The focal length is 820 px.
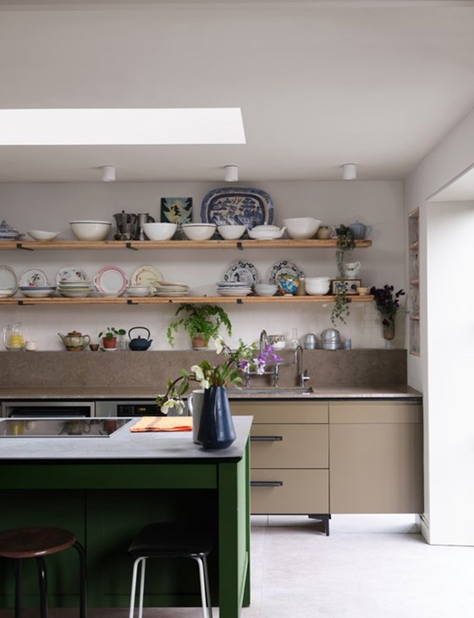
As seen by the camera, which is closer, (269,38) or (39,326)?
(269,38)

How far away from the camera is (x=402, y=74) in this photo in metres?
3.61

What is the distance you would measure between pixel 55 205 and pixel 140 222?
730 mm

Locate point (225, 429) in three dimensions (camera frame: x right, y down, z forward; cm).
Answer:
(-5, 48, 330)

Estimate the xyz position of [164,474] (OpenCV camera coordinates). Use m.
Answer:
(-0.28, 0.64, 3.19)

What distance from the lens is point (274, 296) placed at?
6.09 metres

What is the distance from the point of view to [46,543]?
10.2 ft

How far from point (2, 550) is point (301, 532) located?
9.71 feet

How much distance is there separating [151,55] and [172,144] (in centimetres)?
165

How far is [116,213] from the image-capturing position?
249 inches

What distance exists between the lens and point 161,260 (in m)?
6.33

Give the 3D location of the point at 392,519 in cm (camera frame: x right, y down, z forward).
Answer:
(112, 151, 593)

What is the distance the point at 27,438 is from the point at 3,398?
209cm

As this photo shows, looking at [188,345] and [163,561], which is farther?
[188,345]

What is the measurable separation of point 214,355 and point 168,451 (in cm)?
289

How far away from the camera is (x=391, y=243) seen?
20.6 feet

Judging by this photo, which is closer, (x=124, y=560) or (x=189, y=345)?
(x=124, y=560)

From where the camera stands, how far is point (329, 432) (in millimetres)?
5574

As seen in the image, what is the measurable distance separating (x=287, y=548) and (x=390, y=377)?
5.28 ft

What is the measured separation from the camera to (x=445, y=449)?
210 inches

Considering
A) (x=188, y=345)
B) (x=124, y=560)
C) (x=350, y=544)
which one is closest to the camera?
(x=124, y=560)

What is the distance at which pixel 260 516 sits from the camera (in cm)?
606

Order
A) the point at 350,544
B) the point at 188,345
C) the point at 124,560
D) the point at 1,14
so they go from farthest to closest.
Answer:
the point at 188,345, the point at 350,544, the point at 124,560, the point at 1,14
